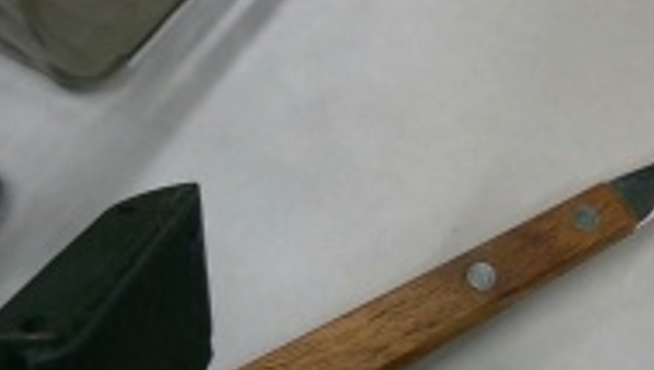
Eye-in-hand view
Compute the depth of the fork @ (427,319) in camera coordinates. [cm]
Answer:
15 centimetres
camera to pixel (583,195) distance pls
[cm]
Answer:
16 centimetres
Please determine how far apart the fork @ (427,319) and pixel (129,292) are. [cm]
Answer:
9 centimetres
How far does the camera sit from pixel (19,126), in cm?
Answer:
20 centimetres
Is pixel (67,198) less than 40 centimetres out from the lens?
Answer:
Yep
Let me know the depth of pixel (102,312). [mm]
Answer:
72 millimetres
